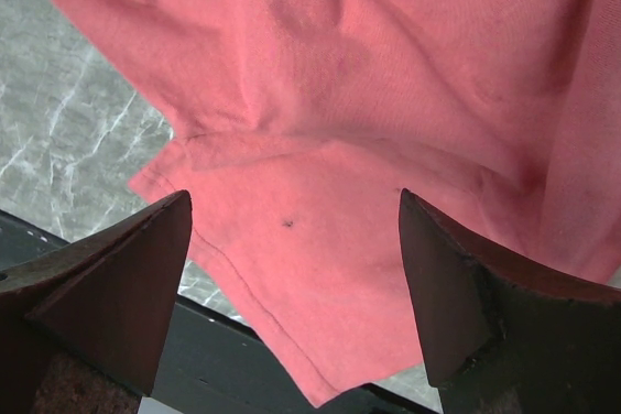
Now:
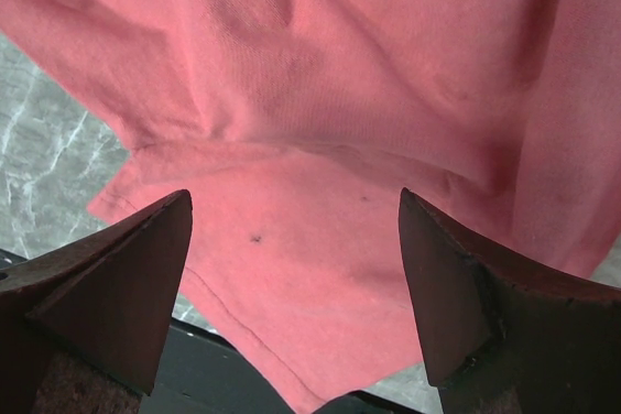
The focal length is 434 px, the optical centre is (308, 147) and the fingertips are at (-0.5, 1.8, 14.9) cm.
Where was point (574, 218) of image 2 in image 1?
[601, 213]
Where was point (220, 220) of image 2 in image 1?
[255, 204]
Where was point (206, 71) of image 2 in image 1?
[259, 65]
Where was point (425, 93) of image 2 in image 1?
[462, 92]
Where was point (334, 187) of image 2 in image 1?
[369, 178]
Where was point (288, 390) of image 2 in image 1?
[303, 378]
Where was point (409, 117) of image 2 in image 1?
[447, 114]
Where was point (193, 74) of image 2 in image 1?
[244, 69]
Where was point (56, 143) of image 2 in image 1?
[101, 127]
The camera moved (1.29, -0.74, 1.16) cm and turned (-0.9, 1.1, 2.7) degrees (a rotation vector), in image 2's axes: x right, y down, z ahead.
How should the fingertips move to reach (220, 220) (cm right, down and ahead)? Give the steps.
In image 1: (255, 204)
Lens distortion: small
Corrected for the turn = (255, 204) rotated by (0.9, -1.1, -2.7) degrees = (249, 200)
Disparity in x = 249 - 220 = 29 px
Pixels from centre = 249 - 308 = -59 px
Depth = (focal length × move right - pixels from centre × move ahead) / disparity = (434 × 1.29 - (-59) × 1.16) / 29 = (559.86 - (-68.44)) / 29 = 628.3 / 29 = 21.7 cm
Right of the camera = (x - centre x) × depth / focal length = (220 - 308) × 21.7 / 434 = -4.4 cm
Down from the camera = (y - centre y) × depth / focal length = (220 - 147) × 21.7 / 434 = 3.6 cm
From the fingertips = (right, down, depth) - fingertips = (-4.4, 3.6, 21.7) - (-0.5, 1.8, 14.9) = (-3.9, 1.8, 6.8) cm
If I closed now, would that point be between the fingertips? no
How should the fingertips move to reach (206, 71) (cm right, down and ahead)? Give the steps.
In image 1: (259, 65)
Lens distortion: small
Corrected for the turn = (259, 65) rotated by (0.9, -1.1, -2.7) degrees = (246, 60)
Disparity in x = 246 - 206 = 40 px
Pixels from centre = 246 - 308 = -62 px
Depth = (focal length × move right - pixels from centre × move ahead) / disparity = (434 × 1.29 - (-62) × 1.16) / 40 = (559.86 - (-71.92)) / 40 = 631.78 / 40 = 15.8 cm
Right of the camera = (x - centre x) × depth / focal length = (206 - 308) × 15.8 / 434 = -3.7 cm
Down from the camera = (y - centre y) × depth / focal length = (71 - 147) × 15.8 / 434 = -2.8 cm
From the fingertips = (right, down, depth) - fingertips = (-3.7, -2.8, 15.8) - (-0.5, 1.8, 14.9) = (-3.2, -4.6, 0.9) cm
If I closed now, would that point be between the fingertips? no
